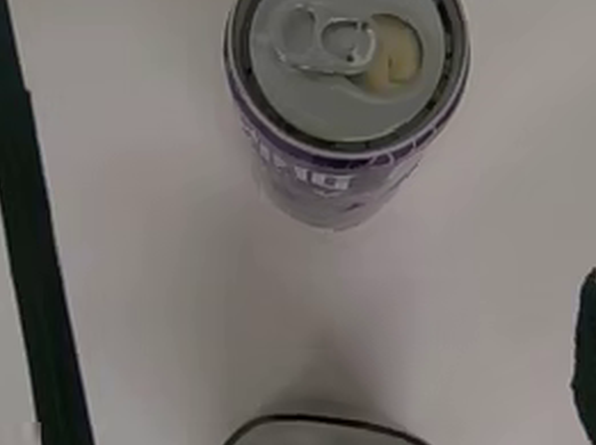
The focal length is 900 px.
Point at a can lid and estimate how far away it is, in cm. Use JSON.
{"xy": [345, 39], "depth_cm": 20.2}
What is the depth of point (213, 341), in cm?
34.4
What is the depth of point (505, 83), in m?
0.355
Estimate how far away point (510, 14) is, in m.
0.358
